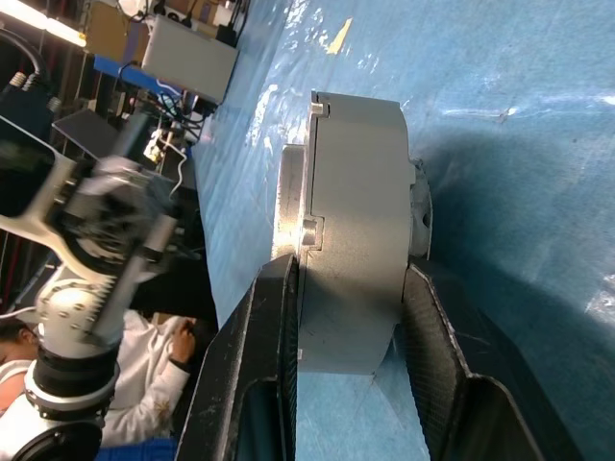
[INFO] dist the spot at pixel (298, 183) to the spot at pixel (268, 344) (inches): 2
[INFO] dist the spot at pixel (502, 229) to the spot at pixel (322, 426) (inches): 4
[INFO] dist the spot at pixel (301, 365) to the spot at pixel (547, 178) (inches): 3
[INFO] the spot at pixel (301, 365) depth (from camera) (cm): 10
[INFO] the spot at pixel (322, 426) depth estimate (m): 0.16
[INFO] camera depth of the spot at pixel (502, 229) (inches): 4
